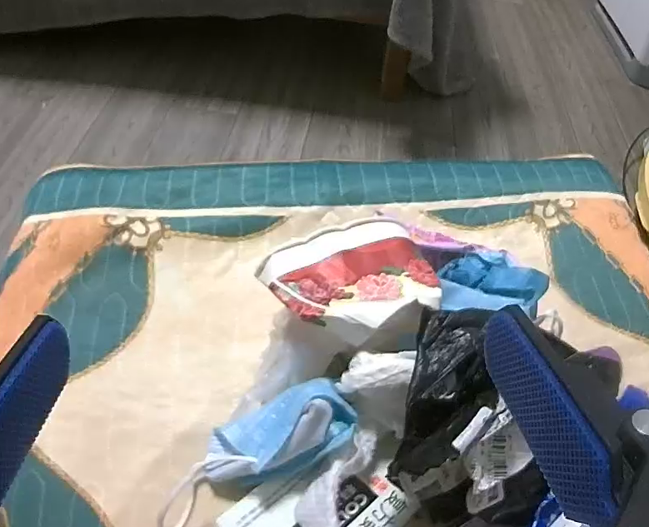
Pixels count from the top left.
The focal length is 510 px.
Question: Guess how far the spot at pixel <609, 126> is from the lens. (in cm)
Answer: 85.7 centimetres

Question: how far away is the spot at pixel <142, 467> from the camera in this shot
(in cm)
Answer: 27.2 centimetres

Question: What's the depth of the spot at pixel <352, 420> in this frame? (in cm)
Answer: 25.0 centimetres

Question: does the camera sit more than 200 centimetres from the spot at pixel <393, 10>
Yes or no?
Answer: No

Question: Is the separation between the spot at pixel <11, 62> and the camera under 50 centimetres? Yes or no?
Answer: No

